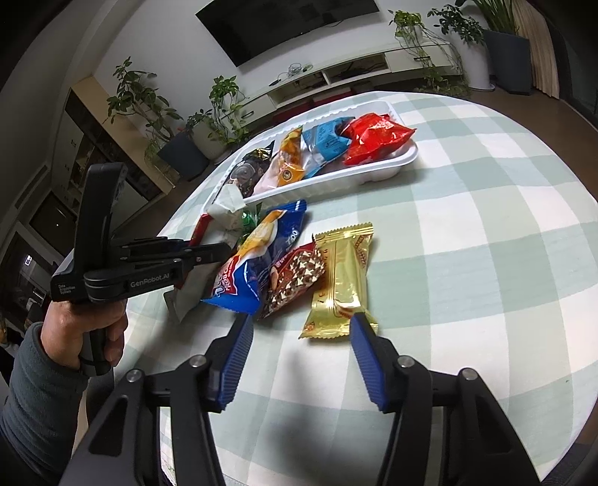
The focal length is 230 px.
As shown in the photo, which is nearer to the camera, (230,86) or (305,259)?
(305,259)

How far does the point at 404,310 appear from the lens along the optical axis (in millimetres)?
123

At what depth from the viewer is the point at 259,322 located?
0.168 m

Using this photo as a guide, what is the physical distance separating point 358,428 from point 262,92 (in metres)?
1.995

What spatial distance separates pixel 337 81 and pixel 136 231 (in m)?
2.703

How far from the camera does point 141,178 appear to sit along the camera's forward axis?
227.1 centimetres

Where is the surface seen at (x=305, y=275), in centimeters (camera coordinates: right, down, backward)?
(0.4, 1.1, -14.3)

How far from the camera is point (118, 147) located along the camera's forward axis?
6.012 ft

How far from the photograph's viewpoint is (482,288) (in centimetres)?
10.3

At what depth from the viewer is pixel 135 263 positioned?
13.7cm

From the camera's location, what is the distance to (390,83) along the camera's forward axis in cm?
136.0

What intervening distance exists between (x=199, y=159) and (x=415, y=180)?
7.546ft

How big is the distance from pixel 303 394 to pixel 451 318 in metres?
0.096

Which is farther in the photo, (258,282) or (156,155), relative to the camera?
(156,155)

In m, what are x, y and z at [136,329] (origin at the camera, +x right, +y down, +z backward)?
(-0.231, 0.100, -0.253)

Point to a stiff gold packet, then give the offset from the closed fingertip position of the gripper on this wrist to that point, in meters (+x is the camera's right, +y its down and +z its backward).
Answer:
(344,277), offset (0.026, -0.025, -0.008)

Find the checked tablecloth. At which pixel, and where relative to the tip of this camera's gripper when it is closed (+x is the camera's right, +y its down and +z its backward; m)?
(486, 262), offset (0.115, -0.034, 0.020)

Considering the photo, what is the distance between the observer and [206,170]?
6.837 ft

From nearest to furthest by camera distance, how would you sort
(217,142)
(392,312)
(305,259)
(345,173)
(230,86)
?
(392,312)
(305,259)
(345,173)
(230,86)
(217,142)
